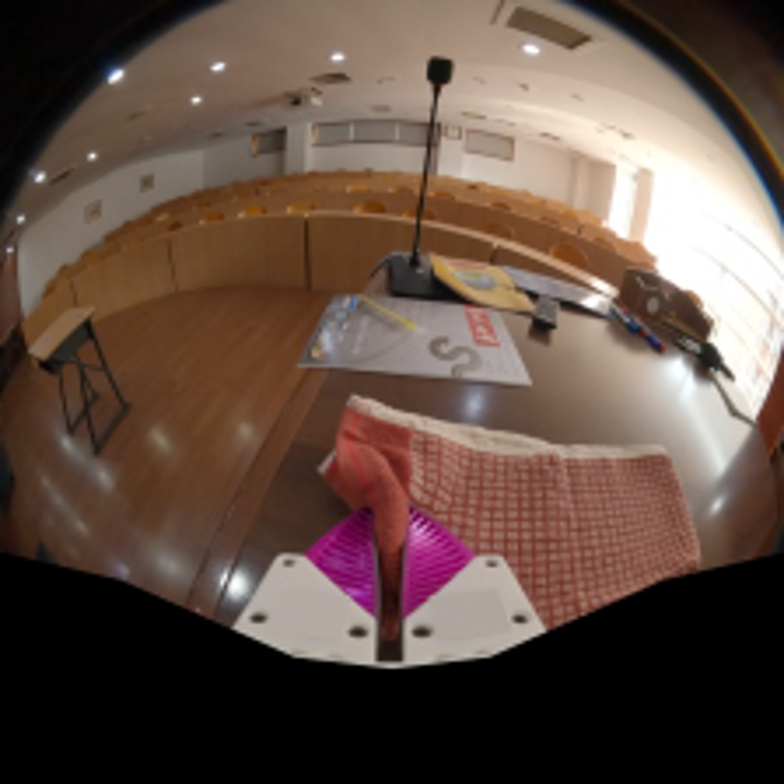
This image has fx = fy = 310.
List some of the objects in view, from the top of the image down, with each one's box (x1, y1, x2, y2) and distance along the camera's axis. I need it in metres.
- black desk microphone: [374, 56, 462, 301]; 0.542 m
- yellow envelope: [430, 252, 536, 312]; 0.605 m
- black remote control: [532, 294, 560, 329]; 0.507 m

